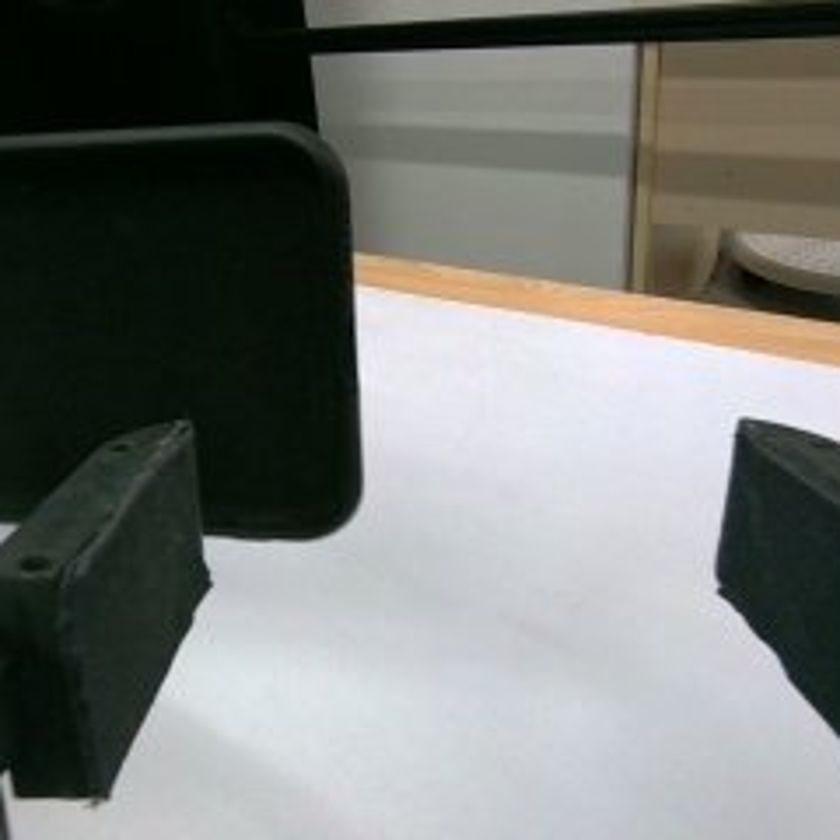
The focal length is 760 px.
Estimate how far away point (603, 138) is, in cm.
137.1
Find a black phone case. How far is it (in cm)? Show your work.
Location: (82, 288)
Edge pixels: (8, 141), (8, 516)
Apparent size = 516 − 141 = 375 px
True size ≈ 7.6 cm
Depth = focal length × true size / apparent size = 760 × 7.6 / 375 = 15.4 cm
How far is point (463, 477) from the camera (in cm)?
31.9
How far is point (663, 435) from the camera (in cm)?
32.7
